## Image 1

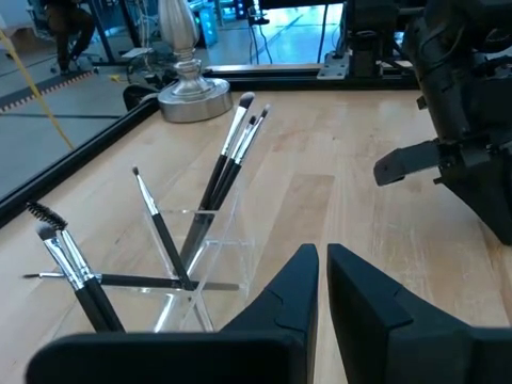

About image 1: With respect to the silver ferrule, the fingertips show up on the right side of the frame.
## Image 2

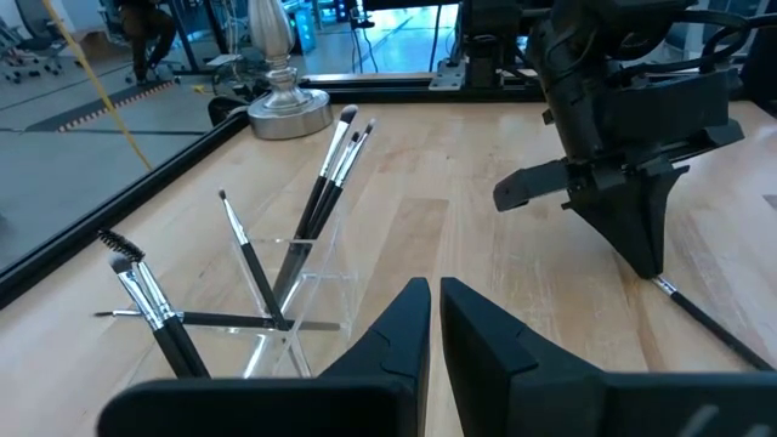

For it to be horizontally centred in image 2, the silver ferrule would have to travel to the right.
